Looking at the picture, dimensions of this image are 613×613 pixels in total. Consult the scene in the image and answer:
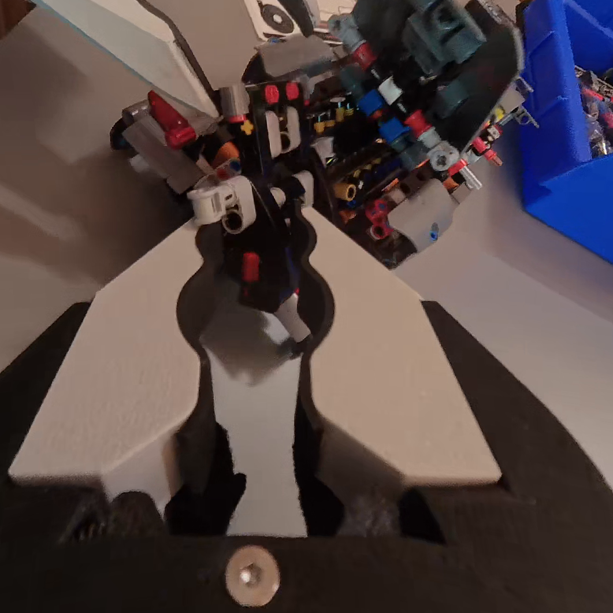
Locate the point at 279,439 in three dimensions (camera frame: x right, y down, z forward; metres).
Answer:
(-0.012, 0.050, 0.188)

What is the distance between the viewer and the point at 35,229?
0.161 metres

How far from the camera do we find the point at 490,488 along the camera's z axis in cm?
6.8

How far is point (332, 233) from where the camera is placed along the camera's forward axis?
0.379 ft

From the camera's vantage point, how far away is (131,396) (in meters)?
0.073

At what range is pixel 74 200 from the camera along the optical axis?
172 mm

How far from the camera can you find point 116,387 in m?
0.074

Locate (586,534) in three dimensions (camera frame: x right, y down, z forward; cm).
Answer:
(3.4, 2.7, 6.5)

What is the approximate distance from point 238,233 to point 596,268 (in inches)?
12.11

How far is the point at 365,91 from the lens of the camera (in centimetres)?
16.8

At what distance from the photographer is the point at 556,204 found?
1.032ft

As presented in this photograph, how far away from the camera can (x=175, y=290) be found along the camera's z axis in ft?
0.307

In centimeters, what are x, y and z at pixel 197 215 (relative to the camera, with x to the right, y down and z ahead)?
(-2.9, -2.4, 11.6)

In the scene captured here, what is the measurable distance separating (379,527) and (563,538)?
2.2cm
